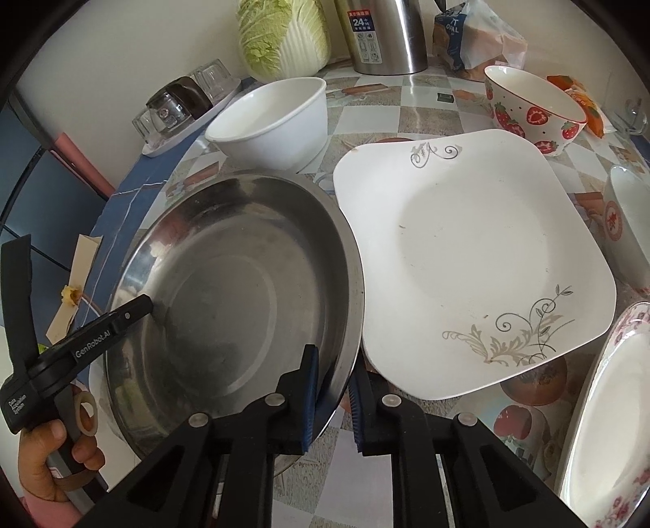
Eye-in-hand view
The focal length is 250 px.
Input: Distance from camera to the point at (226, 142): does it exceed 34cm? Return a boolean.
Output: False
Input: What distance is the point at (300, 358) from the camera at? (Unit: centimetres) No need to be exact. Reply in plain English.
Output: The depth is 14cm.
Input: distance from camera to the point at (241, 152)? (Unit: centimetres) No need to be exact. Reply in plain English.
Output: I'd say 17cm.
